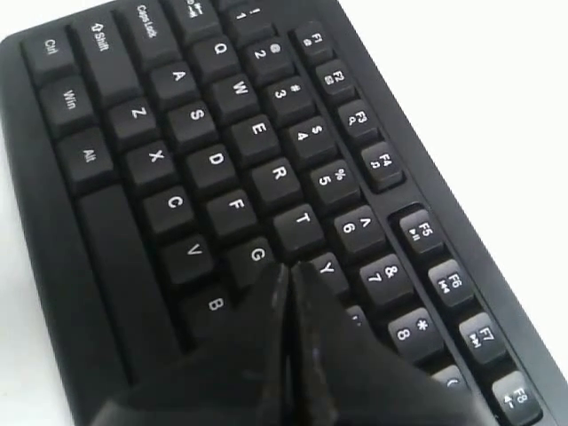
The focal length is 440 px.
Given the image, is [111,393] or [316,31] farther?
[316,31]

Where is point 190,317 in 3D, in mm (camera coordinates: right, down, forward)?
(-30, 39, 140)

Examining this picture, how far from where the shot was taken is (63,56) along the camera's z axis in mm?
169

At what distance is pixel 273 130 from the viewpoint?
164mm

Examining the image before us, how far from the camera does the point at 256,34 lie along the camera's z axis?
0.572ft

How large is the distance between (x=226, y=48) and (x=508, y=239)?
132 mm

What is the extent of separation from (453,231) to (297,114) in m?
0.07

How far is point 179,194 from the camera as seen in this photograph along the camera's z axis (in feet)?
0.50

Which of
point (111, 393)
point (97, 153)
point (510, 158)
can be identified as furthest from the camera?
point (510, 158)

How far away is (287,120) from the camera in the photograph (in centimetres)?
16.3

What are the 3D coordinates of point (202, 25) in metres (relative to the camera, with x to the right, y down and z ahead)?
(-0.032, -0.067, 0.174)

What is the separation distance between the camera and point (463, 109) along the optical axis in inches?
7.36

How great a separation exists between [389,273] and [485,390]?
4.4cm

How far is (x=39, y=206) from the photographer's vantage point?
15.4 centimetres

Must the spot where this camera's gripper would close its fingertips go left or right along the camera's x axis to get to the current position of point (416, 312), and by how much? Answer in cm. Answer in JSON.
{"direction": "right", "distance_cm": 4.1}

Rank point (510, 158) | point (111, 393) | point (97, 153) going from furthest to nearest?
point (510, 158), point (97, 153), point (111, 393)

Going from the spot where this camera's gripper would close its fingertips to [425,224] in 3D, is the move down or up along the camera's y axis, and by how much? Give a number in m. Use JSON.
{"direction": "up", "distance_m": 0.024}

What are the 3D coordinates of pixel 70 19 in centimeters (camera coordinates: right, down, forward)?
(-8.5, -7.1, 17.7)

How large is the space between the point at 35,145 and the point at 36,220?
0.03 metres

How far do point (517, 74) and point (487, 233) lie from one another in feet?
0.25

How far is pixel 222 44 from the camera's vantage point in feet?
0.56

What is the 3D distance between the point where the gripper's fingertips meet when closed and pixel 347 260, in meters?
0.04

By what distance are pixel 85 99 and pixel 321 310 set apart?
12.4 centimetres

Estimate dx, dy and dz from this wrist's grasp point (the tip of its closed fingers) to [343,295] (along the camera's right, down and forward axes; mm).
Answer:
(18, -1, 24)

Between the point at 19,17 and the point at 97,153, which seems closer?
the point at 97,153

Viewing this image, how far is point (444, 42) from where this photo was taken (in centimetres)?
19.7

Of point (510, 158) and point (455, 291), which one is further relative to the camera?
point (510, 158)
